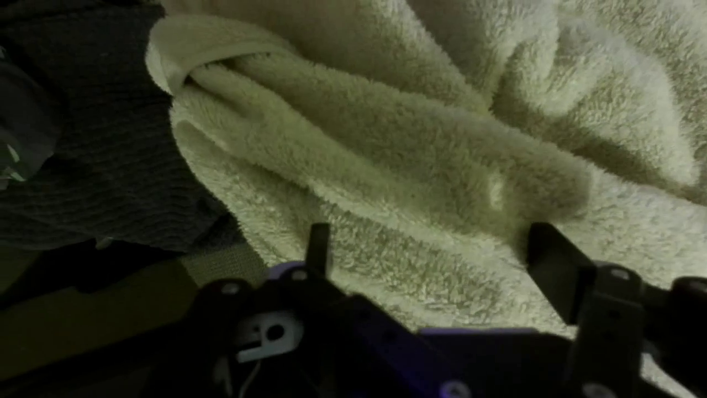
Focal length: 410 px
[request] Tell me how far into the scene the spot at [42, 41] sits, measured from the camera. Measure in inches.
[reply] ~18.1in
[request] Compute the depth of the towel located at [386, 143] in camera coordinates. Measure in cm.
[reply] ~16.0cm
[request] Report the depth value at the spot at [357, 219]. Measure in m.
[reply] ~0.159m
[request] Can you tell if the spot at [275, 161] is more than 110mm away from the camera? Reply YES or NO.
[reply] YES
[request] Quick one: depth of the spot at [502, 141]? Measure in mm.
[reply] ~152mm
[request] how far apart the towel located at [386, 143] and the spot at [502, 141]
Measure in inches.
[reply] ~1.7in
